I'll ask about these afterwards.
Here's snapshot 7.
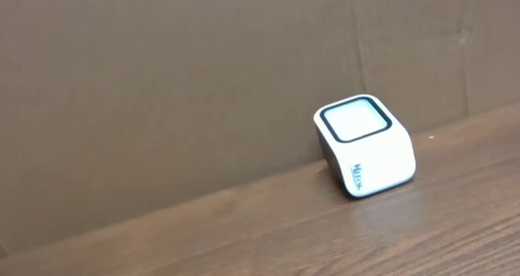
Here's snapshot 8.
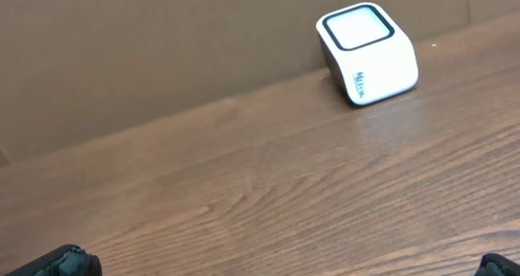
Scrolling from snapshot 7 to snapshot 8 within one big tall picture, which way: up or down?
down
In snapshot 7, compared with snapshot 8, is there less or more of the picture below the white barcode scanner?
less
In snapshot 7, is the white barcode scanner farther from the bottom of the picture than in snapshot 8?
no
